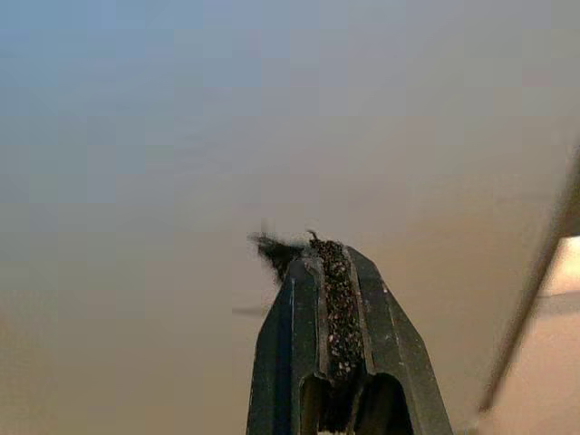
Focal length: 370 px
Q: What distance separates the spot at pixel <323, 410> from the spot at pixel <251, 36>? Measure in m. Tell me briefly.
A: Between the spot at pixel <323, 410> and the spot at pixel <251, 36>, the distance is 0.220 m.
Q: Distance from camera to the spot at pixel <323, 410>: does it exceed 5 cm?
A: yes
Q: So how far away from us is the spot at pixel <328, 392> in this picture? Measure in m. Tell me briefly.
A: The camera sees the spot at pixel <328, 392> at a depth of 0.069 m.
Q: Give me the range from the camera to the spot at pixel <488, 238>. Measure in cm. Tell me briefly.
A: The camera is separated from the spot at pixel <488, 238> by 34.8 cm.
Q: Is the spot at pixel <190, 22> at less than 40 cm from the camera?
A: yes
